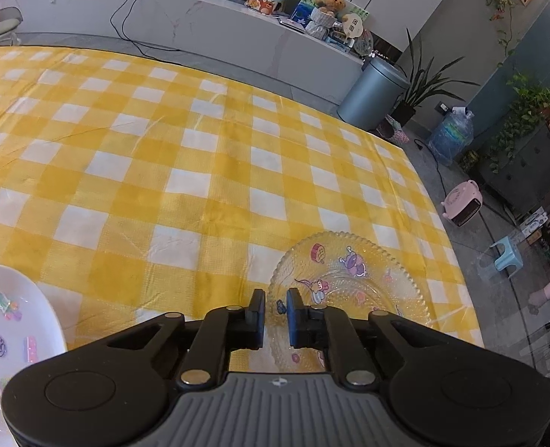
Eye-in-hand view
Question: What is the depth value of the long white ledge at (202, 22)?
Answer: 112 cm

